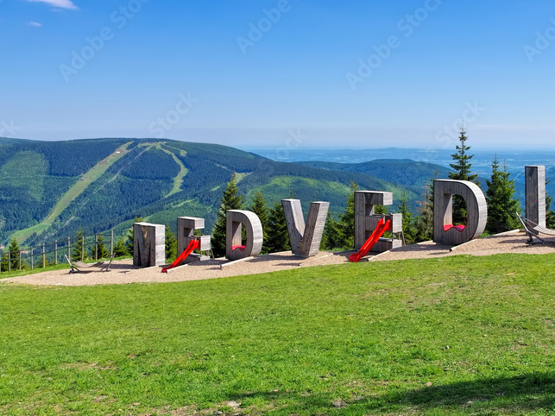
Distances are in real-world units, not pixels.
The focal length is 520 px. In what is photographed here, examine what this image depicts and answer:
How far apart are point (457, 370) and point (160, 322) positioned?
9.16m

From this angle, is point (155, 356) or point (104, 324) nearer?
point (155, 356)

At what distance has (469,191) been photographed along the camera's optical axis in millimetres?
24224

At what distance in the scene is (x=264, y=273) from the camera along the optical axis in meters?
22.9

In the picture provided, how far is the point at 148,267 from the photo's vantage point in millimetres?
28280

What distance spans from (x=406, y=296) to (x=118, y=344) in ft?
26.1

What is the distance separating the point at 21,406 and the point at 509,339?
366 inches

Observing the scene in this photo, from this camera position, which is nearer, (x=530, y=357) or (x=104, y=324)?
(x=530, y=357)

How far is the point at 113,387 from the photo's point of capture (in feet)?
33.7

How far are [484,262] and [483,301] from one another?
550 centimetres

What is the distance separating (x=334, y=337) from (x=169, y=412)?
432 centimetres

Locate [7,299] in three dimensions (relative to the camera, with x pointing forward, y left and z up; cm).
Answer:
(2072, 992, -339)

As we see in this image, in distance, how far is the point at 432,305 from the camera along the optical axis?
14.0 metres

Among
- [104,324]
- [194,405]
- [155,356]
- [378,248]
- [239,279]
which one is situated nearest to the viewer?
[194,405]

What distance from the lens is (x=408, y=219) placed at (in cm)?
5012

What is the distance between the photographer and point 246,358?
11.1 m

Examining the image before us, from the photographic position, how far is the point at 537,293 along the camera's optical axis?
45.0 ft

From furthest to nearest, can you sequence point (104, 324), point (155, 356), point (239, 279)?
point (239, 279) > point (104, 324) > point (155, 356)

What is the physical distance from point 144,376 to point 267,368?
246cm

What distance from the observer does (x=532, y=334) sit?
10.5m

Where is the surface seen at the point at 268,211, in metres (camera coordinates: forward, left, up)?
(59.44, 0.95, -0.34)

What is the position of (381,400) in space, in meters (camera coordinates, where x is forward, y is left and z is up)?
(8.11, -1.63, -3.01)

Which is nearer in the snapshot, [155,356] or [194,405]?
[194,405]
